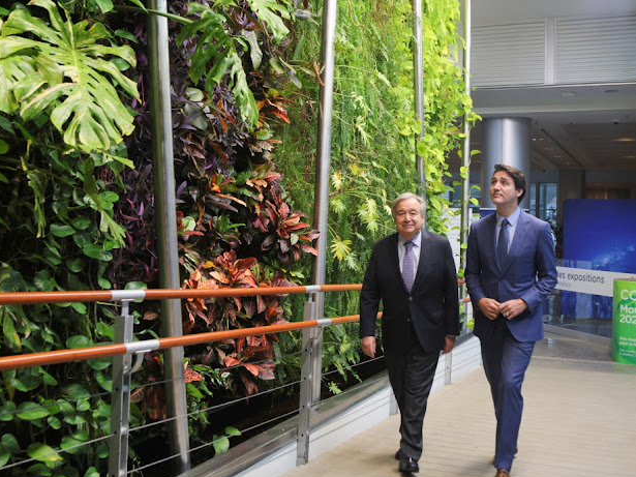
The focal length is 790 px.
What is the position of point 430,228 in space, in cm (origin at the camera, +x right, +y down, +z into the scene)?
(106, -10, 745)

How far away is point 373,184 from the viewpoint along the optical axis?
6.27 metres

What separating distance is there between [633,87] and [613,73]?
1.96 ft

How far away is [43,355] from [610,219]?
588 inches

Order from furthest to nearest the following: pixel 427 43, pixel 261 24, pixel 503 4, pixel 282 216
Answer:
pixel 503 4, pixel 427 43, pixel 282 216, pixel 261 24

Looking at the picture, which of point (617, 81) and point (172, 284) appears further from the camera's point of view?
point (617, 81)

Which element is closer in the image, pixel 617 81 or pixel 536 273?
pixel 536 273

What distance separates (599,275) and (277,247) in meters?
8.83

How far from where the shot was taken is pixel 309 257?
536 centimetres

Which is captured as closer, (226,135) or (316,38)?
(226,135)

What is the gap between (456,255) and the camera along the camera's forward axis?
8779mm

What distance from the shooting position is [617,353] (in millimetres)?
9536

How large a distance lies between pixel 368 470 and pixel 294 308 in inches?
56.7

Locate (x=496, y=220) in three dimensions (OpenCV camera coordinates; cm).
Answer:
(94, -9, 417)

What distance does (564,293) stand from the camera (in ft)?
42.6

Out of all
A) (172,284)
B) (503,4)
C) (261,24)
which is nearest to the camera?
(172,284)

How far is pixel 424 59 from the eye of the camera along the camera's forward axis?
7.43 meters

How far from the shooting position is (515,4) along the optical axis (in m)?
12.9

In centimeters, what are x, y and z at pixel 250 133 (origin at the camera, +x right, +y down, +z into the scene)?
(-39, -61, 462)

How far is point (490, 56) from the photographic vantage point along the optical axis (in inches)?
554

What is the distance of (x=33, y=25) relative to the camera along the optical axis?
2.30m

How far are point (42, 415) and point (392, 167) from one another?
429cm

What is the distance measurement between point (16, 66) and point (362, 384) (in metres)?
3.72
